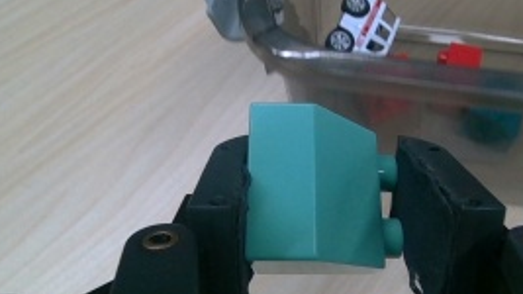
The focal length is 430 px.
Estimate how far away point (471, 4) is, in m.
0.320
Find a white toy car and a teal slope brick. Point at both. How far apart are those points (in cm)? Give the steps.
White toy car: at (363, 34), depth ≈ 25.6 cm
Teal slope brick: at (316, 165), depth ≈ 8.8 cm
Difference in the image plane ≈ 8.3 cm
Depth difference = 25.6 - 8.8 = 16.8 cm
Distance = √(difference in the image plane² + depth difference²) = √(8.3² + 16.8²) = 18.7 cm
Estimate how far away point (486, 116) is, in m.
0.158
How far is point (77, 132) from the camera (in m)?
0.284
